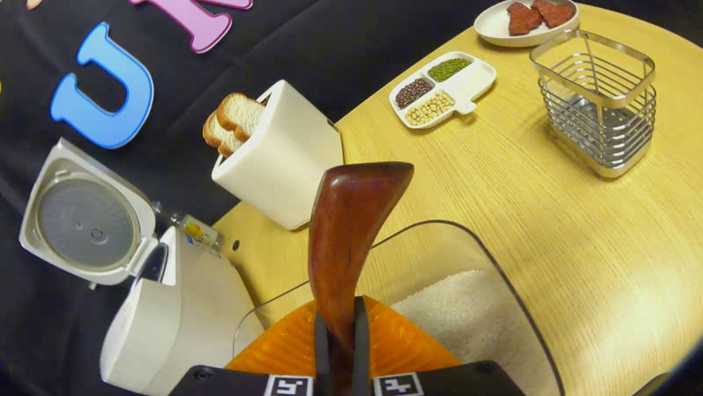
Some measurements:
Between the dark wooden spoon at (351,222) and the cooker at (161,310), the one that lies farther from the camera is the cooker.
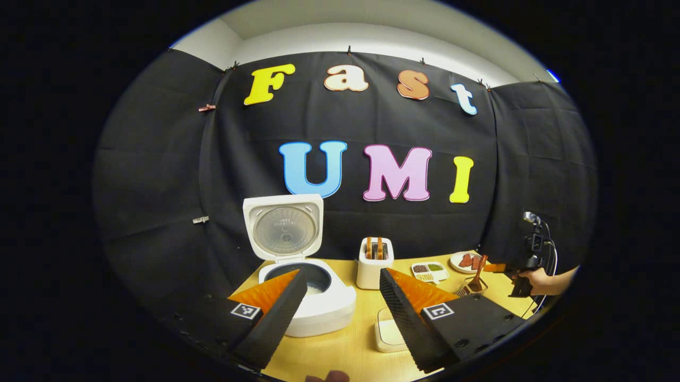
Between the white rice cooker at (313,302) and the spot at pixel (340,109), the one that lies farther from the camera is the spot at pixel (340,109).
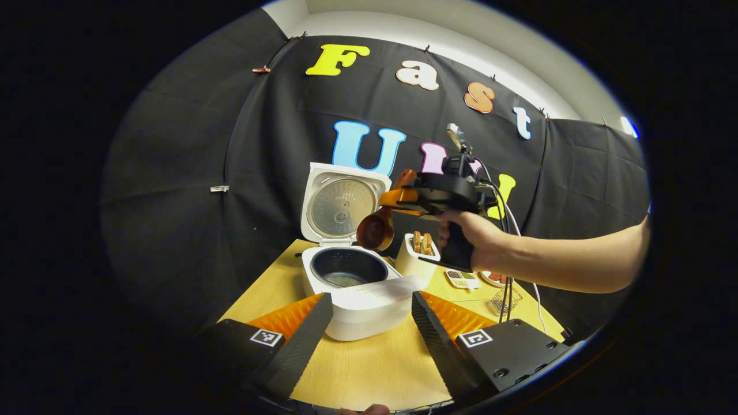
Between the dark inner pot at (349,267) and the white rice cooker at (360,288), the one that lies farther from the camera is the dark inner pot.
